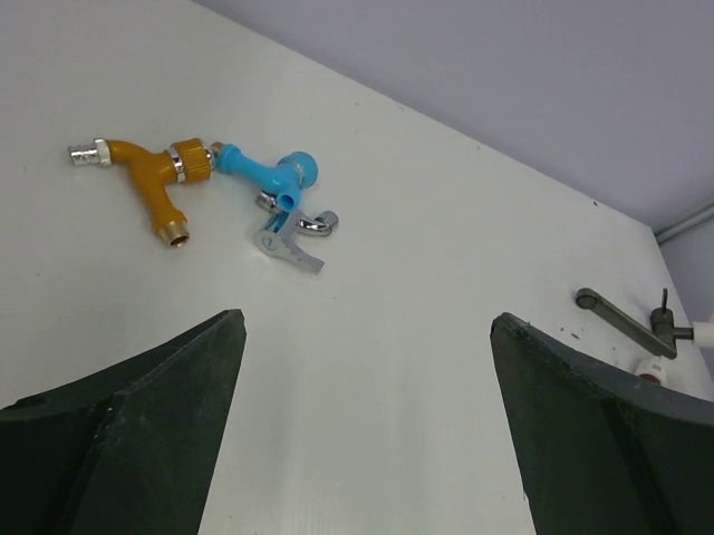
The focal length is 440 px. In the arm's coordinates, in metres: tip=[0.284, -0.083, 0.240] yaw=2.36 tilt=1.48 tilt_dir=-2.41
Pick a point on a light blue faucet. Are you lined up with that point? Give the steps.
Light blue faucet: pixel (293, 175)
Where the gripper would land, going straight down: (215, 445)
Error right in the picture ≈ 0.019 m
Error up in the picture ≈ 0.240 m
Picture right, in the arm's axes = (cos(yaw), sin(yaw)) = (cos(2.36), sin(2.36)) = (-0.710, 0.704)
Picture up, in the arm's axes = (-sin(yaw), cos(yaw)) = (-0.704, -0.710)
Move = error right × picture right + error up × picture up = 0.019 × (-0.710, 0.704) + 0.240 × (-0.704, -0.710) = (-0.182, -0.157) m
New position = tip + move = (0.284, -0.083) + (-0.182, -0.157) = (0.102, -0.240) m
Length of the move = √((-0.182)² + (-0.157)²) = 0.240 m
Lined up (within 0.02 m)? 0.240 ≥ 0.02, so no
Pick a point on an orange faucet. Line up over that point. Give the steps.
Orange faucet: pixel (186, 162)
Where the gripper would land, going straight down: (215, 445)
Error right in the picture ≈ -0.076 m
Error up in the picture ≈ 0.218 m
Picture right, in the arm's axes = (cos(yaw), sin(yaw)) = (cos(2.36), sin(2.36)) = (-0.710, 0.704)
Picture up, in the arm's axes = (-sin(yaw), cos(yaw)) = (-0.704, -0.710)
Move = error right × picture right + error up × picture up = -0.076 × (-0.710, 0.704) + 0.218 × (-0.704, -0.710) = (-0.100, -0.208) m
New position = tip + move = (0.284, -0.083) + (-0.100, -0.208) = (0.184, -0.291) m
Length of the move = √((-0.100)² + (-0.208)²) = 0.231 m
Lined up before moving (within 0.02 m)? 0.231 ≥ 0.02, so no
